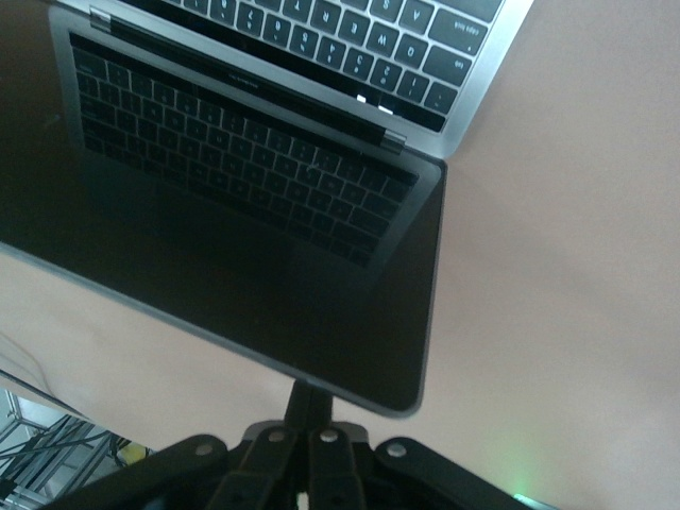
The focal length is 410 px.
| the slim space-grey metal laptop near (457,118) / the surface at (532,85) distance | 4.8 cm. |
